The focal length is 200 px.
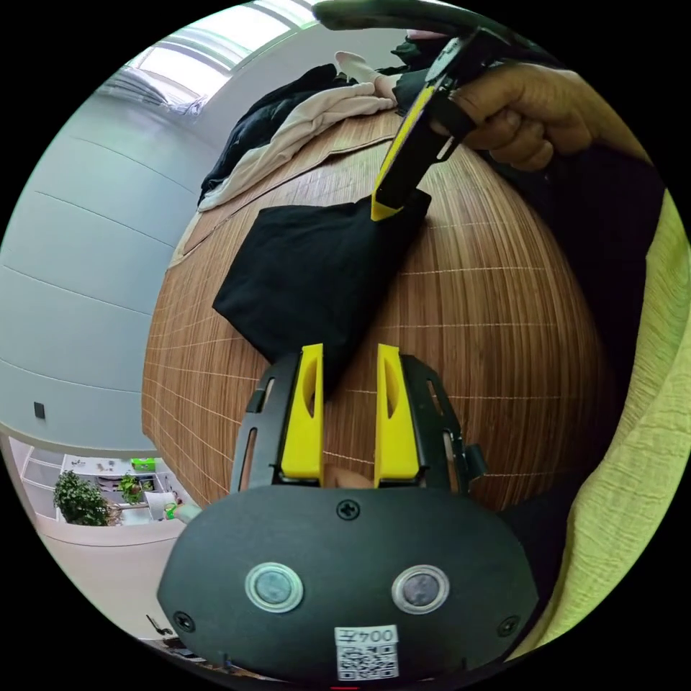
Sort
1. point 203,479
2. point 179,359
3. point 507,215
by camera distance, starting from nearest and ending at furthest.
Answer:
point 507,215 → point 203,479 → point 179,359

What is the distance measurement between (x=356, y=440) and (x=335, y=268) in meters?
0.202

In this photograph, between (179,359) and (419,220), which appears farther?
(179,359)

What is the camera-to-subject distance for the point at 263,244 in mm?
301

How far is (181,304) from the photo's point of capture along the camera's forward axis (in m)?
0.614

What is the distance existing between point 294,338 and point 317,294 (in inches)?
2.43

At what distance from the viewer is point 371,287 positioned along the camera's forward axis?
21.5cm

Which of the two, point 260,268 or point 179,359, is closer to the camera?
point 260,268

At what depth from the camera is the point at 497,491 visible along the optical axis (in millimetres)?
145

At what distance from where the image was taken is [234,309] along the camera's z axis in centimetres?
30.6

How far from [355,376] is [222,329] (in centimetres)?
33.4

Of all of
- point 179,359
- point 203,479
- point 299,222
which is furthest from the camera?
point 179,359

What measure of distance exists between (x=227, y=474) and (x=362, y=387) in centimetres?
33.4

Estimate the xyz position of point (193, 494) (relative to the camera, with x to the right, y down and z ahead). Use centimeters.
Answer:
(-42.6, 39.7, 37.6)

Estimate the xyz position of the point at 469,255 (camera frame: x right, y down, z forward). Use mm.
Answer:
(139, -109, 193)

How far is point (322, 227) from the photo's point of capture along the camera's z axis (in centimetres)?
25.9

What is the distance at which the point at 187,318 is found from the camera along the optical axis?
1.756 feet

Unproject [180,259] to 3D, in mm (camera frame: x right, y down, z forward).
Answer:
(-875, -476, 778)

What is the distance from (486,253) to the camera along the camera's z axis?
184 millimetres

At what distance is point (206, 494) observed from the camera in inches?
13.52

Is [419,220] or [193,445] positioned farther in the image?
[193,445]

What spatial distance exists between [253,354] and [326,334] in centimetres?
16.5

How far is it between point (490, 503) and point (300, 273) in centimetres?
35.8
